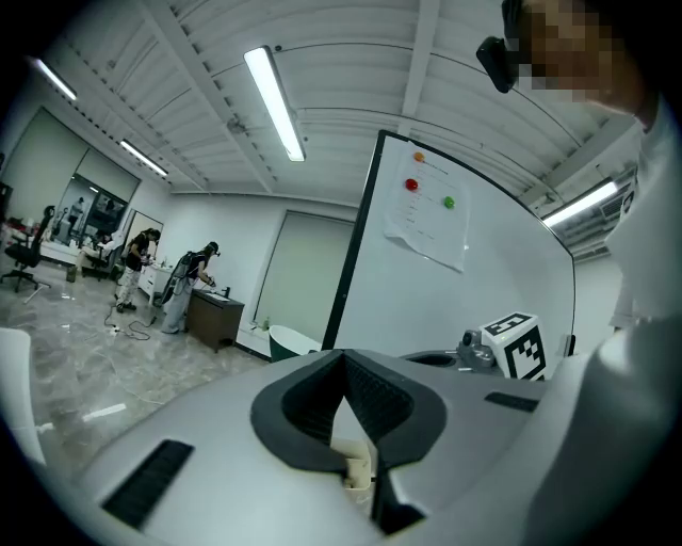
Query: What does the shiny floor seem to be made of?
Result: It seems to be made of polished stone or marble-look tiles.
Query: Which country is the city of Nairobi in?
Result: Nairobi is in Kenya.
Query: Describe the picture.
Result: A wide-angle view past a gripper shows a bright room with a whiteboard, a person close by on the right, and people working in the background.
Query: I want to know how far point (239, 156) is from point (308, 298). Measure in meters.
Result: 2.52 m
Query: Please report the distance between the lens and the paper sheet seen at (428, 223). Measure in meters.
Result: 0.31 m
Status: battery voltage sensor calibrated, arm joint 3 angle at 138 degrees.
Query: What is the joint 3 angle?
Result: 138 degrees
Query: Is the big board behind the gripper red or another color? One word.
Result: White
